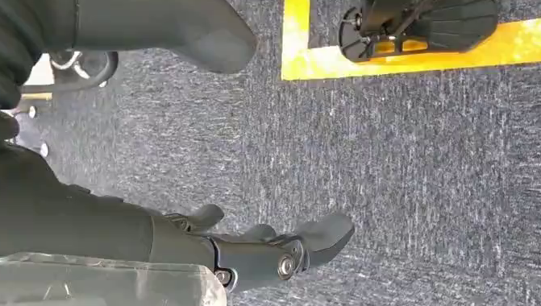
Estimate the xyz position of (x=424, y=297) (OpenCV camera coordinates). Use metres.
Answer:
(0.229, 0.215, 0.531)

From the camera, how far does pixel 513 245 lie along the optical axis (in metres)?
0.469

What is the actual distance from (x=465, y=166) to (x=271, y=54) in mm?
392

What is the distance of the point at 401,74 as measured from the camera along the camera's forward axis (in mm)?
545

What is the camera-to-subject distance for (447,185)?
1.678 ft

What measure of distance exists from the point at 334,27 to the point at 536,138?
342 millimetres

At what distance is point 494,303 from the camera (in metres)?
0.483

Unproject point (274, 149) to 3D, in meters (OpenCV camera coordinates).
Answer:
(0.007, -0.007, 0.680)

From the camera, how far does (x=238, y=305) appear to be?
2.404ft

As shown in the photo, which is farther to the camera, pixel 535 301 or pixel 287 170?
pixel 287 170

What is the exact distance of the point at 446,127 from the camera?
51.1 centimetres

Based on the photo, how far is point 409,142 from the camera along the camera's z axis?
21.24 inches

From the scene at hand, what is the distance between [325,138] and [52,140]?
1.042 metres

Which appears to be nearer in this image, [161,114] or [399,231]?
[399,231]

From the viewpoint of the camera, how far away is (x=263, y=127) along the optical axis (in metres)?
0.695

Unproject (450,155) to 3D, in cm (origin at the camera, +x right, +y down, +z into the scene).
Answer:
(25.8, 0.3, 50.8)

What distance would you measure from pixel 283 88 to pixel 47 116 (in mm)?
993

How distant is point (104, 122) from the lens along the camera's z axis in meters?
1.011

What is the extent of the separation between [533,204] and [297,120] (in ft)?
1.207

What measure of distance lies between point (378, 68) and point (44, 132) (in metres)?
1.199

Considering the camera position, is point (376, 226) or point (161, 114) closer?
point (376, 226)
